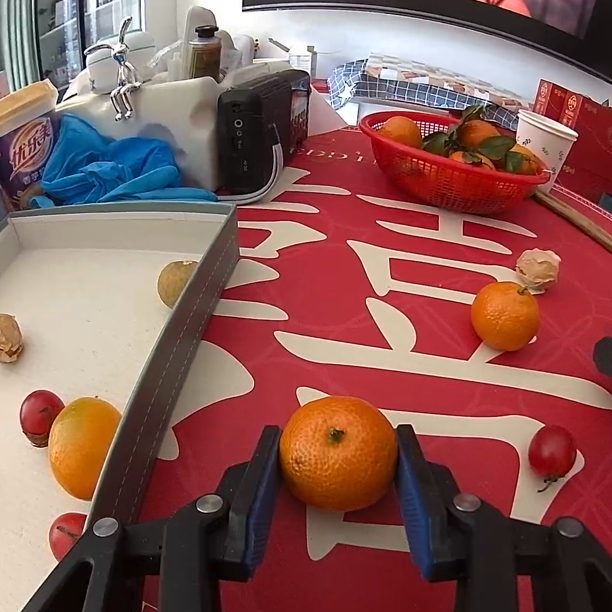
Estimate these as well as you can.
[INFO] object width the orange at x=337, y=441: 1.4 in
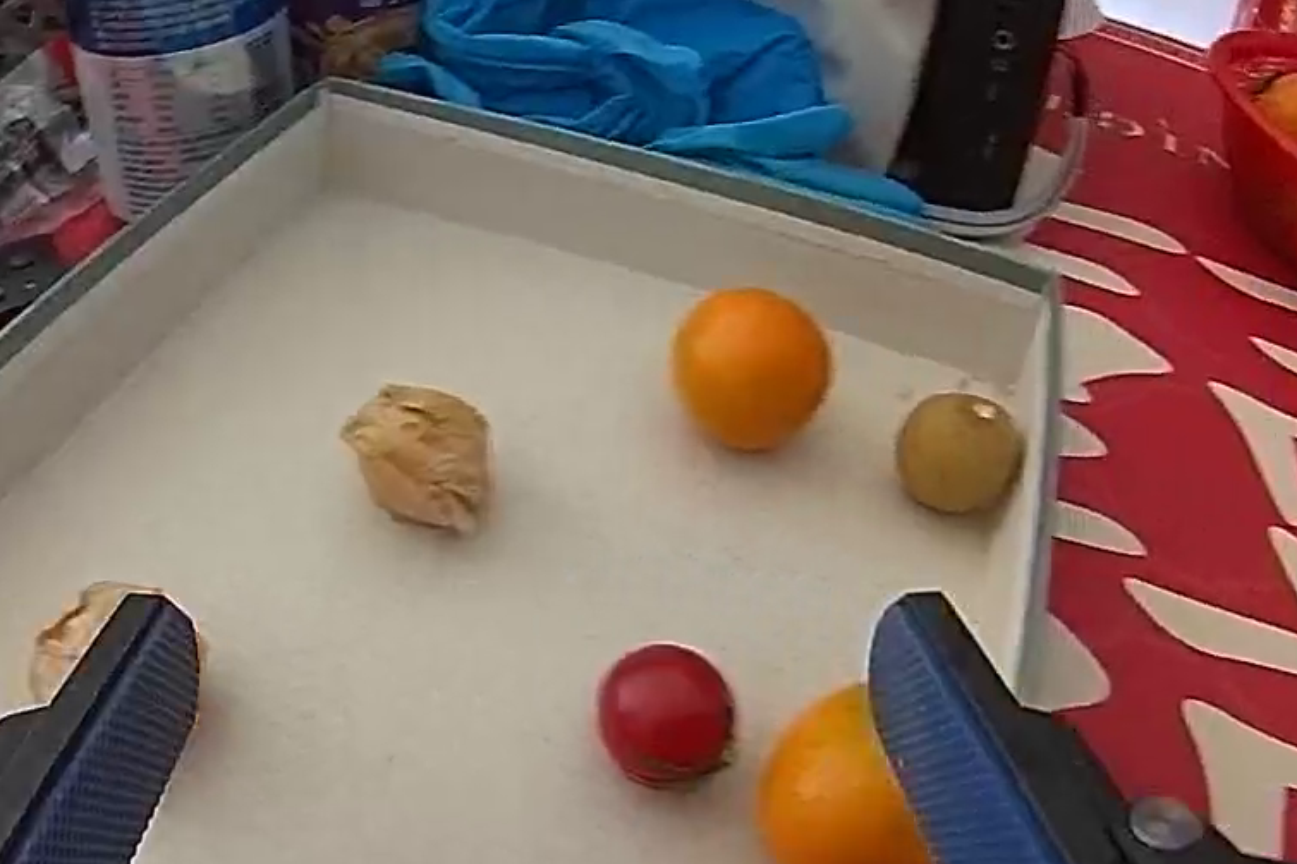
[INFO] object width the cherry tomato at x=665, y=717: 0.9 in
